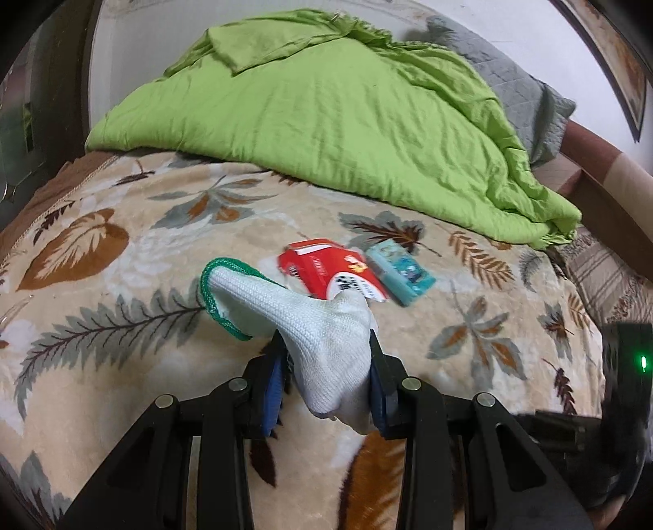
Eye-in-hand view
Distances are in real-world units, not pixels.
What's the distance between pixel (472, 270) and pixel (265, 474)?
Answer:
0.378 meters
For pixel (192, 385) and pixel (352, 128), whose distance to the camera is larger?
Answer:
pixel (352, 128)
how far apart pixel (246, 104) and pixel (409, 368)
Answer:
0.449 meters
Is pixel (472, 270) farther from the camera than pixel (409, 368)?
Answer:
yes
How far back from the lens is pixel (231, 368)?
Answer:
0.157 meters
Is the camera closer to pixel (246, 104) than to pixel (265, 474)?
Answer:
no
